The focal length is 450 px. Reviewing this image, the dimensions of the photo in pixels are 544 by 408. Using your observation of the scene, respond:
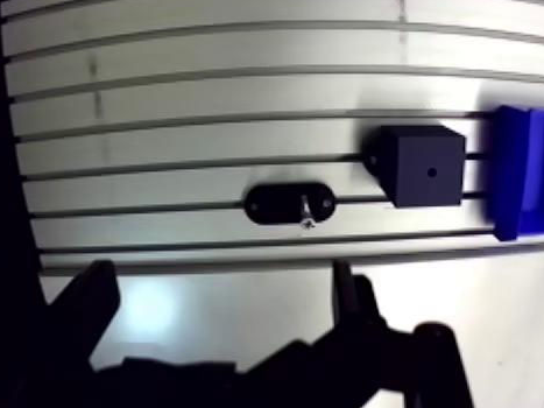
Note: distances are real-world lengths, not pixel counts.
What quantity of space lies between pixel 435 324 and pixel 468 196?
17.66 inches

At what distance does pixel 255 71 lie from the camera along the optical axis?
0.470 meters

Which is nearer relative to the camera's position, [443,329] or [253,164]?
[443,329]

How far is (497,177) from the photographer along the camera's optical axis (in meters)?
0.494

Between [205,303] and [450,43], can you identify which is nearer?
[450,43]

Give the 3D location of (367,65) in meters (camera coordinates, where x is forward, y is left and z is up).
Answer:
(0.470, -0.104, 0.153)

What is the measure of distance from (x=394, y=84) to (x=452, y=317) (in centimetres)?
32.1

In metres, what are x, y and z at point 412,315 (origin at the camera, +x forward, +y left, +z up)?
(0.555, -0.185, -0.146)

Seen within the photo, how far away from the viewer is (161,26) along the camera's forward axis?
0.445 metres

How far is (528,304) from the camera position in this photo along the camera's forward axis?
555 mm

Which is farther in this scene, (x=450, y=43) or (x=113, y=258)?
(x=113, y=258)

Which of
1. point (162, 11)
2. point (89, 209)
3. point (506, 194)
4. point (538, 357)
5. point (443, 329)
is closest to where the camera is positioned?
point (443, 329)

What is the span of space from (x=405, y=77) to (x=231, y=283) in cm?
31.6

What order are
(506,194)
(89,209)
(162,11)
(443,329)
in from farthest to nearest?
(89,209), (506,194), (162,11), (443,329)

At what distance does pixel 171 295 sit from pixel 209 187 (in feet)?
0.480

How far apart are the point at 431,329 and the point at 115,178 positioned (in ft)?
1.488

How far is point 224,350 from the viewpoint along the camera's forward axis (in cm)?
57.1

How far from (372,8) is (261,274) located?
1.086 ft

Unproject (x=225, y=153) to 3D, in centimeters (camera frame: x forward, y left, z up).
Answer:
(49.4, 5.2, 5.6)

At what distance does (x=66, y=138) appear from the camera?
19.08 inches

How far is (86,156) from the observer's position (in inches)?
19.37

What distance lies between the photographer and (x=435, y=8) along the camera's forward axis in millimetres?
439

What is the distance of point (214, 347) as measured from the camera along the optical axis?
0.569 metres
